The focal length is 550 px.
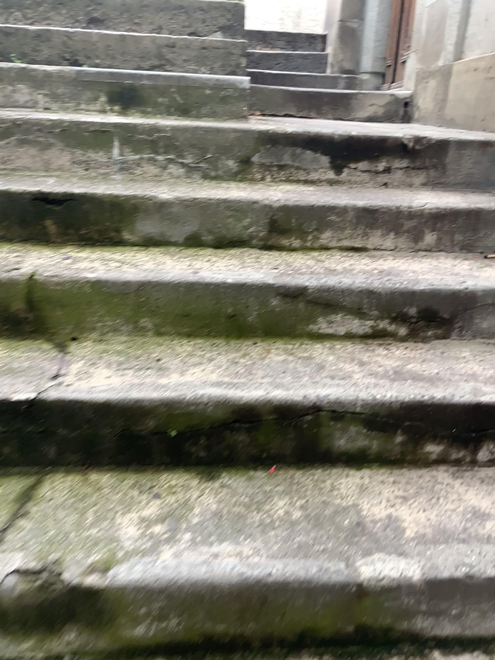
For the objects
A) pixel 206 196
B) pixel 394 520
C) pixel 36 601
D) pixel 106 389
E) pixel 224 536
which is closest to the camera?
pixel 36 601

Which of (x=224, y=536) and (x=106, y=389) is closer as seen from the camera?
(x=224, y=536)

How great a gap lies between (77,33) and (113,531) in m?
2.09

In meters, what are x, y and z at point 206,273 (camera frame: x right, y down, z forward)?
(-0.10, -0.12, 1.38)

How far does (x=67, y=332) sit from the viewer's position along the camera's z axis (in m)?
1.34

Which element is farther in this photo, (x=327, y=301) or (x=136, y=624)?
(x=327, y=301)

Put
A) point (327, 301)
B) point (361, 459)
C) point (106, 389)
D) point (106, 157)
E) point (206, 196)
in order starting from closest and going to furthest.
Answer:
point (106, 389) < point (361, 459) < point (327, 301) < point (206, 196) < point (106, 157)

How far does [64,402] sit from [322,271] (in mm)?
749

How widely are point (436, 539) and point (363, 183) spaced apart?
1.15m

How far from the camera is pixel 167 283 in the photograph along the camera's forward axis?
1.35m

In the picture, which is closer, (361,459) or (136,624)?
(136,624)

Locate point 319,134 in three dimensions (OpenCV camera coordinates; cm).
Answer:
(25, -63, 184)

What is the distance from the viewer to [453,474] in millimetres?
1185

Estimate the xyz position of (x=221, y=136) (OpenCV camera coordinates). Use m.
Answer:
(-0.08, -0.61, 1.79)

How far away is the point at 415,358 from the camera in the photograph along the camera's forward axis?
1345mm

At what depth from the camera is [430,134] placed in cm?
188

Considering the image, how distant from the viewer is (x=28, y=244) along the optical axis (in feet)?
4.96

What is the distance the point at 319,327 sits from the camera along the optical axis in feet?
4.61

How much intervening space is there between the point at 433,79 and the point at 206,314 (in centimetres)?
214

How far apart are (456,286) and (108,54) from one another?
64.7 inches

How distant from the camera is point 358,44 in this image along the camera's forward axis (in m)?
4.25

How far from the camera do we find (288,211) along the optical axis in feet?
5.27

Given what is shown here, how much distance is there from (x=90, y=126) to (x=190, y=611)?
1.46 m
